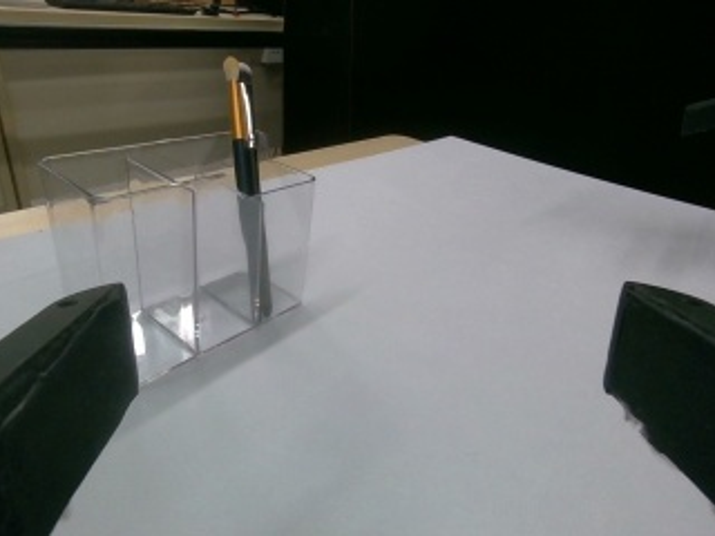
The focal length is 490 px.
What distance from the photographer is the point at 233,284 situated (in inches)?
10.05

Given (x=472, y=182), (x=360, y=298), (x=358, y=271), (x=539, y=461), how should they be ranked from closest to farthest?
(x=539, y=461), (x=360, y=298), (x=358, y=271), (x=472, y=182)

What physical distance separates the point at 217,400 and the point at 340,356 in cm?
7.5

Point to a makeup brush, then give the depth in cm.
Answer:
[244, 144], 28.3 cm

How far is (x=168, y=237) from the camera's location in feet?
0.691

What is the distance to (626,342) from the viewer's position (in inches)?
3.49

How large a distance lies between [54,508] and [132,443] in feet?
0.530

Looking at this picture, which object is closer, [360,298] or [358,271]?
[360,298]

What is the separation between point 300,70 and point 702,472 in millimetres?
1542

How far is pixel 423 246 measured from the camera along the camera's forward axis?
41.8 centimetres

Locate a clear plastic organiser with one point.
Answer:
(173,253)

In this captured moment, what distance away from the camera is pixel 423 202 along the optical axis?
1.671ft

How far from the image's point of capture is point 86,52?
1.321m

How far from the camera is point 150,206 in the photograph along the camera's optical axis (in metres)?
0.197

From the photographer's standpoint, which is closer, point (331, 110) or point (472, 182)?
point (472, 182)

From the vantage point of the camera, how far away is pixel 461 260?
40.5 centimetres

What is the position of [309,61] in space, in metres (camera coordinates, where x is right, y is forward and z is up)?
(-0.149, 1.467, 0.630)

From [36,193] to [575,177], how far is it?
1417 mm

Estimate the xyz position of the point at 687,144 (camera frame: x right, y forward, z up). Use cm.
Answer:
(71.2, 109.8, 26.9)
